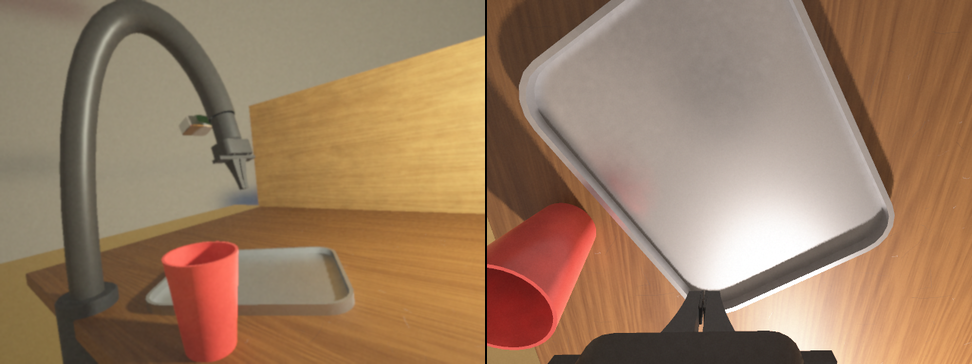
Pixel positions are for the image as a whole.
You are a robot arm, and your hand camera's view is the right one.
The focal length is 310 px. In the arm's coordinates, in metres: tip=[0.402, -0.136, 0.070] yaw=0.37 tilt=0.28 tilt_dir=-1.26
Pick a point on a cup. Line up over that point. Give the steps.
Cup: at (541, 263)
Going straight down, the gripper lands at: (717, 171)
Offset right in the image ≈ -0.127 m
Offset up in the image ≈ -0.037 m
Image right, in the arm's axes = (cos(yaw), sin(yaw)) = (cos(0.37), sin(0.37)) = (0.932, 0.362)
Image up, in the arm's axes = (-sin(yaw), cos(yaw)) = (-0.362, 0.932)
Move = offset right * image right + offset up * image up = -0.127 * (0.932, 0.362) + (-0.037) * (-0.362, 0.932) = (-0.105, -0.080) m
Goal = tip + move = (0.402, -0.136) + (-0.105, -0.080) = (0.297, -0.216) m
Length of the move = sqrt((-0.105)^2 + (-0.080)^2) = 0.132 m
Lined up before moving (within 0.02 m)? 0.132 >= 0.02, so no
